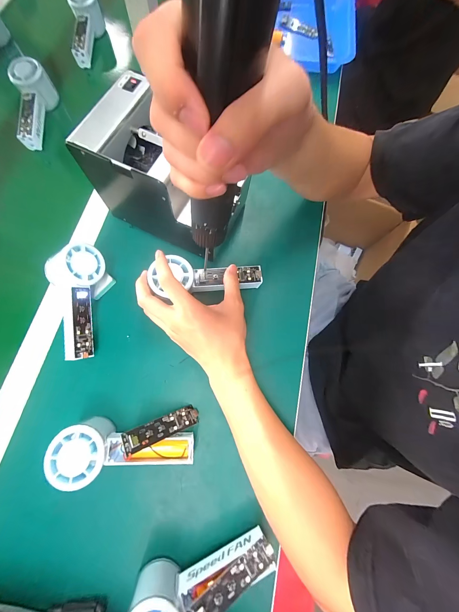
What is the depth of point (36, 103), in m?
0.41
